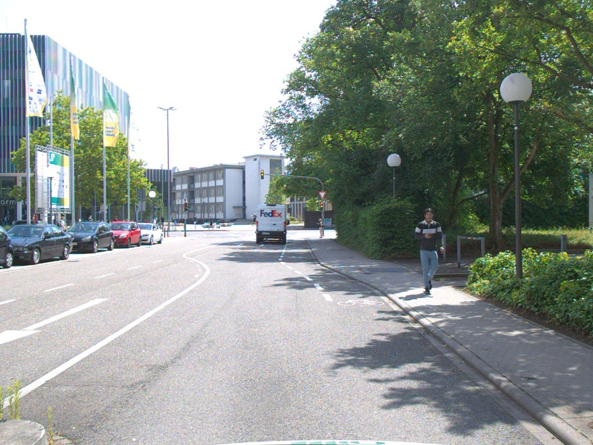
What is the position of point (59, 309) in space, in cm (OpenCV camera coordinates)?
(-405, 142, 1032)

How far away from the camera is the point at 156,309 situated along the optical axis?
10.3m

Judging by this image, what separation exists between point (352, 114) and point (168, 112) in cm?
4866

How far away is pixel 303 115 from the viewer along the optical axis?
146ft

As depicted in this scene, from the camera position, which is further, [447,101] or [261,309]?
[447,101]

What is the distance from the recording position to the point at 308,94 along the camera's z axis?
4822cm

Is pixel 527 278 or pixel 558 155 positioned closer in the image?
pixel 527 278

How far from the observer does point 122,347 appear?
285 inches

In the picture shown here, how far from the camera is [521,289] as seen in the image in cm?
1048

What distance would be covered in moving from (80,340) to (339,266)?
41.6 feet

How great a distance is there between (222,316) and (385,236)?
1366cm

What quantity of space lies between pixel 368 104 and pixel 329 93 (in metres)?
12.0

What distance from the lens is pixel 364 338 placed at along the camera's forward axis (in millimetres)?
7873

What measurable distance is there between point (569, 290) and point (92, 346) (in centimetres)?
641

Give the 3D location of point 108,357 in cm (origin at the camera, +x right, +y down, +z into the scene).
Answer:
(-213, 145, 681)

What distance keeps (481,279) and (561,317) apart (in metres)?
4.46

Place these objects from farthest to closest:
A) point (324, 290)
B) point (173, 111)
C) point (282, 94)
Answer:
point (173, 111)
point (282, 94)
point (324, 290)

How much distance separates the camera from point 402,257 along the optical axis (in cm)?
2229

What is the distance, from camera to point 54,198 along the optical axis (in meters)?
33.9

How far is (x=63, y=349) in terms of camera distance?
7127mm

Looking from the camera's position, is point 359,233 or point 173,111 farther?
point 173,111

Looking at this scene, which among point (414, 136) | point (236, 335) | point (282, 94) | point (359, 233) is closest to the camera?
point (236, 335)

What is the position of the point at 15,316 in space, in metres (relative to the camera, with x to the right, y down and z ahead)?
(-4.55, 1.44, 9.76)
